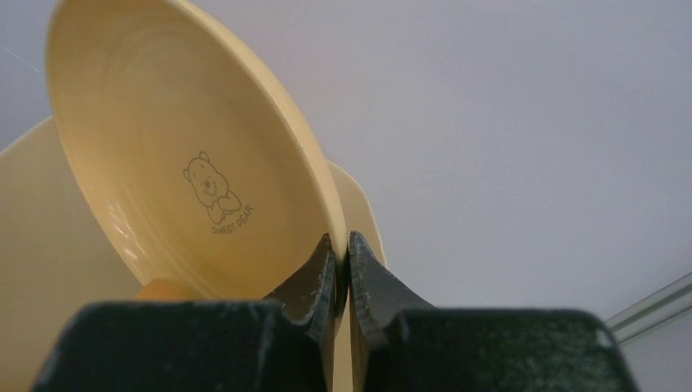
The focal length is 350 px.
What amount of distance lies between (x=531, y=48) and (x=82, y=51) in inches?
12.61

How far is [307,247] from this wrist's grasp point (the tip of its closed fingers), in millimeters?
24

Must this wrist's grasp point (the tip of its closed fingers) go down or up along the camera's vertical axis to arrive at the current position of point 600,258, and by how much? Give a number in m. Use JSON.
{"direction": "down", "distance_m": 0.061}

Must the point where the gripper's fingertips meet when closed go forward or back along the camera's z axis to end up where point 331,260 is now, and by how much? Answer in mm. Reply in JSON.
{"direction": "back", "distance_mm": 38}

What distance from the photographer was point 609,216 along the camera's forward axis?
41.6cm

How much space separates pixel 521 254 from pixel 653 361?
280 mm

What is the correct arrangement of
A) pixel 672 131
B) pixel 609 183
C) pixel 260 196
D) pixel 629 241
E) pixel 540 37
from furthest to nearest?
pixel 629 241 → pixel 609 183 → pixel 672 131 → pixel 540 37 → pixel 260 196

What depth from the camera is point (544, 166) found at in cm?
37.4

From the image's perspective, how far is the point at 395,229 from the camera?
1.399ft

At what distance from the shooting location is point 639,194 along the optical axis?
1.293 feet

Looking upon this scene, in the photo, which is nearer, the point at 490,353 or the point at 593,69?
the point at 490,353

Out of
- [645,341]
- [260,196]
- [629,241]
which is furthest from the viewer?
[645,341]

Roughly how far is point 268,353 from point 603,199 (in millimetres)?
475

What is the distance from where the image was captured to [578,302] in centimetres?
53.2

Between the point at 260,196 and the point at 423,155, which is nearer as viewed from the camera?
the point at 260,196

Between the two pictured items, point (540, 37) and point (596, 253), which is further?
point (596, 253)

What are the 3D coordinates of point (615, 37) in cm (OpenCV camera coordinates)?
(22.4, -13.4, 29.1)

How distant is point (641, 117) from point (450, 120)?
0.595ft

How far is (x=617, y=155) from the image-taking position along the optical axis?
361 millimetres

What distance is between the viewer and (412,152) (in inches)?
14.41

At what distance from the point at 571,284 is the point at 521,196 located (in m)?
0.205

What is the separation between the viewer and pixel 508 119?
1.122 feet

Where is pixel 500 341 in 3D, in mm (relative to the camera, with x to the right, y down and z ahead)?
(14, 13, 32)

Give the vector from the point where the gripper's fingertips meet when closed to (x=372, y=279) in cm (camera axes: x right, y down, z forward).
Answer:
(0.8, 0.4, -5.6)

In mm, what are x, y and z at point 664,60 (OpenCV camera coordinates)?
(272, -119, 300)

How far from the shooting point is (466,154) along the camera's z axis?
0.368m

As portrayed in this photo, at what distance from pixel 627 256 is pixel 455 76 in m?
0.365
